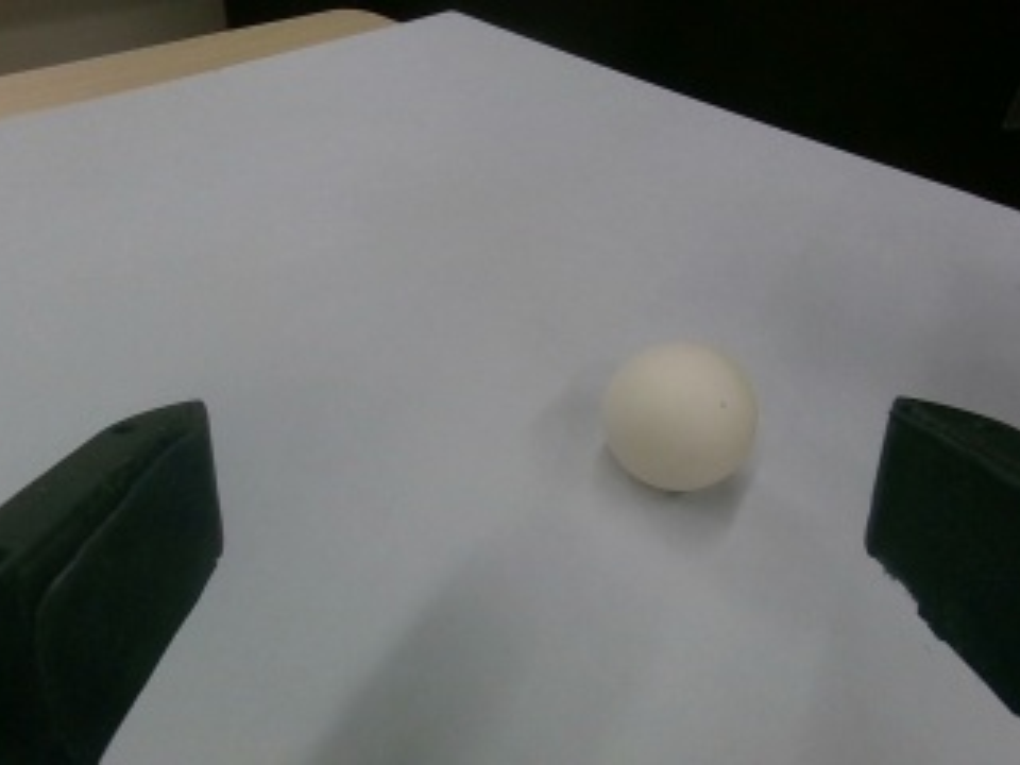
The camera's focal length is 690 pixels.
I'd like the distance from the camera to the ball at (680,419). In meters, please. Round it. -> 0.17 m.
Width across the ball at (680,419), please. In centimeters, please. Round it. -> 4 cm.
